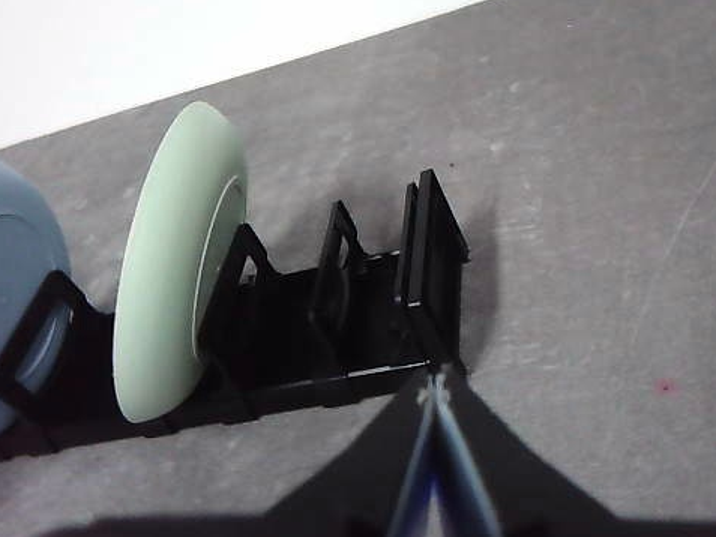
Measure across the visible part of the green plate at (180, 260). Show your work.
Real size ≈ 18.4 cm
Opposite edges: (132, 422), (218, 111)
Size in the image = √((218 − 132)² + (422 − 111)²) = 323 px
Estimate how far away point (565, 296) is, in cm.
42.6
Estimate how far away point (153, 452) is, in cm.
45.4
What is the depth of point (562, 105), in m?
0.57
